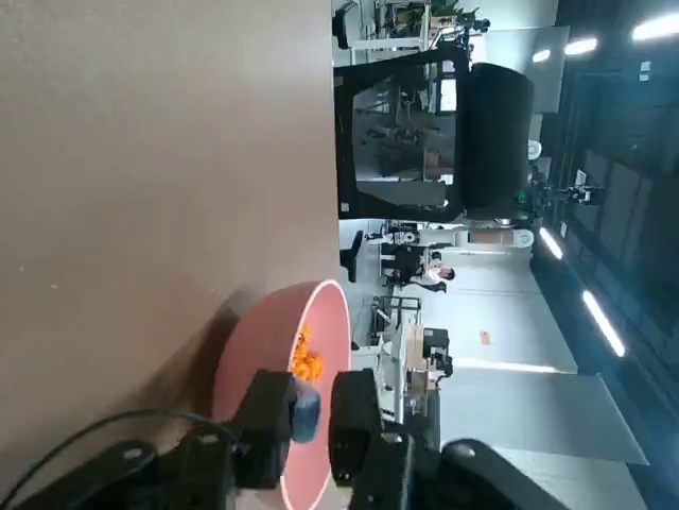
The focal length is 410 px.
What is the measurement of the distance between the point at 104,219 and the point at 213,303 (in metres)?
0.09

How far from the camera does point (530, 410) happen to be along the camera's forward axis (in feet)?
17.93

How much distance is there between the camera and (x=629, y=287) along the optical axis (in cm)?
520.3

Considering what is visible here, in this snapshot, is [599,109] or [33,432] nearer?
[33,432]

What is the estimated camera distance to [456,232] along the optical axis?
213.0 centimetres

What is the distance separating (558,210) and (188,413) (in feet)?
28.00

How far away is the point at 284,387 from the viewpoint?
13.7cm

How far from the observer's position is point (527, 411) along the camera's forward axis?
5.45m

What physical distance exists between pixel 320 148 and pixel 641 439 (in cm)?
596.3

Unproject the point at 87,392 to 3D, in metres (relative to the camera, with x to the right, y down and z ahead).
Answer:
(-0.091, 0.048, 0.145)

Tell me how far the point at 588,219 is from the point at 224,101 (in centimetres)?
746.5

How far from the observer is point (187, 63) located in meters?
0.19

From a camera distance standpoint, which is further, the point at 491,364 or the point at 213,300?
the point at 491,364

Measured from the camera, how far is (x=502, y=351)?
6.31 m

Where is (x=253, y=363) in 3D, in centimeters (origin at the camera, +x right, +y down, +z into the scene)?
(-4.3, 5.1, 19.9)

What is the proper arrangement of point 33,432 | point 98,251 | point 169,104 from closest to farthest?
point 33,432 < point 98,251 < point 169,104

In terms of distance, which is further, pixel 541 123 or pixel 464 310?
pixel 541 123

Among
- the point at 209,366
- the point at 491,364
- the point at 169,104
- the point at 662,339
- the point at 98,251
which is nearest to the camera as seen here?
the point at 98,251

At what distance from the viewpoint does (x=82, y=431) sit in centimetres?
14.2

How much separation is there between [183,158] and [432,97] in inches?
45.20

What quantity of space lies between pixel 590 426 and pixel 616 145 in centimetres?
393.8

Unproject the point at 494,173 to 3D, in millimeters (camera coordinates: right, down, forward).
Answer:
(462, -260, 1243)

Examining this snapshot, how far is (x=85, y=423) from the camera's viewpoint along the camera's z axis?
0.14 metres
